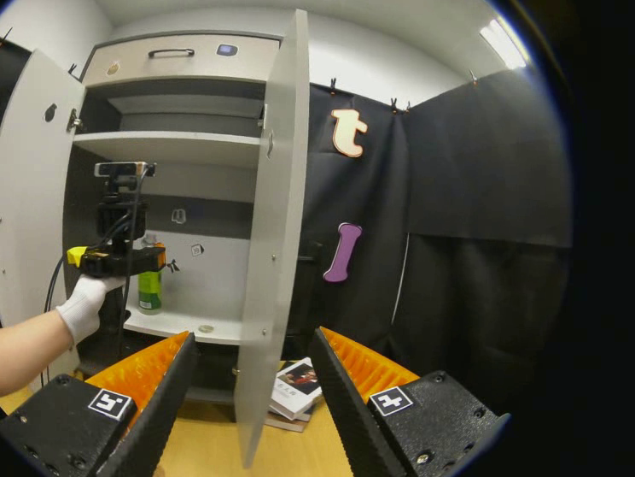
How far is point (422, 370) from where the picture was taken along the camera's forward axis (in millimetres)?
999

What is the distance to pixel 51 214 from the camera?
322 mm

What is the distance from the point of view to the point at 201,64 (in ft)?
1.28

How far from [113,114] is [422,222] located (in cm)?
130.1

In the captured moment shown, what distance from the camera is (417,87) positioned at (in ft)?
3.98

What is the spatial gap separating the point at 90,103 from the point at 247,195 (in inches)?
22.08

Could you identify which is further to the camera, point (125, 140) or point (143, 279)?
point (143, 279)

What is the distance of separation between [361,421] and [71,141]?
2.323ft

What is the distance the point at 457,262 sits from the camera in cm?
96.3

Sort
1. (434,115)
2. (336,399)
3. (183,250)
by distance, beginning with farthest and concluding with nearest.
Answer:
(434,115) > (183,250) > (336,399)

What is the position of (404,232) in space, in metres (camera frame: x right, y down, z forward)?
(0.444, -0.034, 1.239)

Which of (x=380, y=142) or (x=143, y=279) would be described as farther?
(x=380, y=142)

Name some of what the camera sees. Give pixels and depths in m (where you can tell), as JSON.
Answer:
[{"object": "wooden floor", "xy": [219, 466]}, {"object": "handle", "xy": [171, 52]}, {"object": "bottle", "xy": [149, 291], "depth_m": 0.536}]

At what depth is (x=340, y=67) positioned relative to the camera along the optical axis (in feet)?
3.46

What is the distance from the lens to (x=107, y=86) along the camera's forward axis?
1.120 ft

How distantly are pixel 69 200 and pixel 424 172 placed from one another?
135.2 centimetres

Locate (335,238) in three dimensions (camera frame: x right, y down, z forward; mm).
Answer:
(82, -3, 1130)

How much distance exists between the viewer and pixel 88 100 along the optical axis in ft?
1.10
